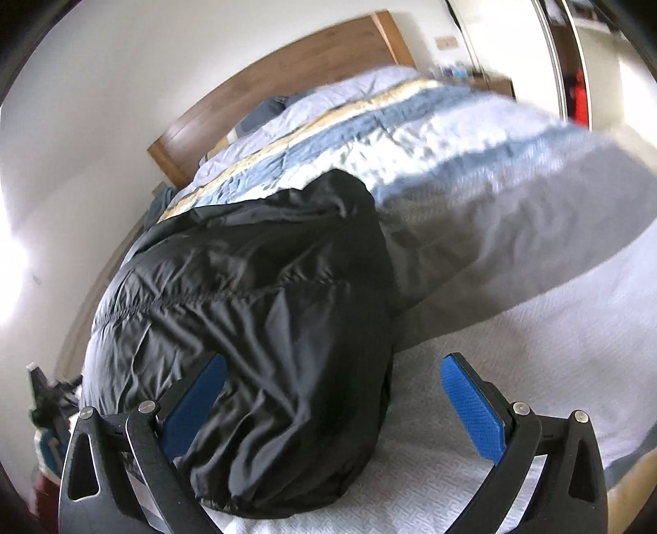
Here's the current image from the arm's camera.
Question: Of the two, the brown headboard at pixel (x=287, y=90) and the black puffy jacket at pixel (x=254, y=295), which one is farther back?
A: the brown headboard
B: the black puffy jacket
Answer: A

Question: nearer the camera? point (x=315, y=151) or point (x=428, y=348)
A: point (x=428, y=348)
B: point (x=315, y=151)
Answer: A

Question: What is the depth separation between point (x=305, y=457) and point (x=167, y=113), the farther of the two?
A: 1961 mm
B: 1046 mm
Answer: B

